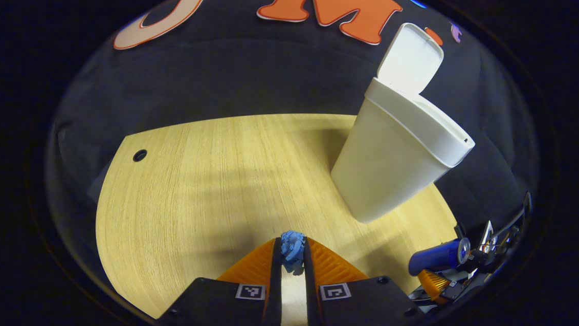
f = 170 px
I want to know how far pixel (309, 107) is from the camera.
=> 51.8 cm
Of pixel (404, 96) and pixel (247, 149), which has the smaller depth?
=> Pixel (404, 96)
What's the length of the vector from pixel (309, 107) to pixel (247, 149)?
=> 26.8 cm
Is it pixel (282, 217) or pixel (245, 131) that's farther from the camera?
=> Pixel (245, 131)
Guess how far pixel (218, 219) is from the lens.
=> 27.0 cm
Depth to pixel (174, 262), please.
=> 18.6 cm
